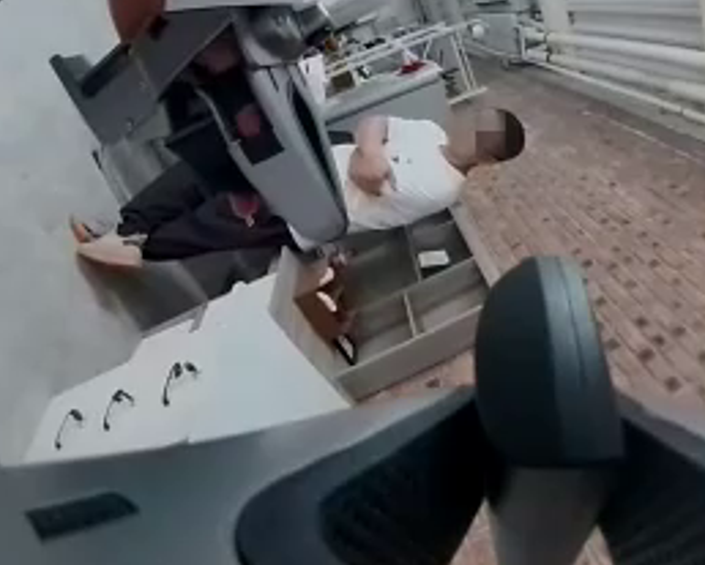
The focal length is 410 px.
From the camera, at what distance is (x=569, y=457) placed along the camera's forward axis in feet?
0.246

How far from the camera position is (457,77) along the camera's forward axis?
11.548ft

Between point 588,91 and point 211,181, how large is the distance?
304.7 cm

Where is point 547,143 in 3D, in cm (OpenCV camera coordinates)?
(109.4, -80.2, 211.4)

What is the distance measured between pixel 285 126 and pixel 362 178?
3.644 ft

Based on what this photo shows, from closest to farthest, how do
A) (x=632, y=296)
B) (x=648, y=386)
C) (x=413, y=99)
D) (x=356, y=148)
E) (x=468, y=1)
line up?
(x=648, y=386), (x=632, y=296), (x=356, y=148), (x=413, y=99), (x=468, y=1)

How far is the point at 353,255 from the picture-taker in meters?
2.157

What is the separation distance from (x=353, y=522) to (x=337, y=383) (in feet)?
4.233

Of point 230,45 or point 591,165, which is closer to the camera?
point 230,45

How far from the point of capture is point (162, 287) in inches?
78.22

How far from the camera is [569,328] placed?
0.083 meters

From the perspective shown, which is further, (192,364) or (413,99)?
(413,99)

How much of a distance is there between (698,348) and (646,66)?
5.602ft

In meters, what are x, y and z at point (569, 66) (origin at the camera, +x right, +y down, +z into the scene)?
(1.458, -1.541, 2.387)

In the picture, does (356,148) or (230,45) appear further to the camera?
(356,148)

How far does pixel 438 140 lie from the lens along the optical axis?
1.375 metres

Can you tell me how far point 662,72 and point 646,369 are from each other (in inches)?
64.88

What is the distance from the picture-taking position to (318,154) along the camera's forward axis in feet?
0.867

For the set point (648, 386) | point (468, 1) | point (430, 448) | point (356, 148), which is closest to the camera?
point (430, 448)

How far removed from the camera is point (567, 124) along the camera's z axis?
86.11 inches

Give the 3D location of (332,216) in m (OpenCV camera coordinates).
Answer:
(-0.013, -0.037, 0.248)

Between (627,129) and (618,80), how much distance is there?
0.359 meters

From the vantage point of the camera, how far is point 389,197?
130.9cm
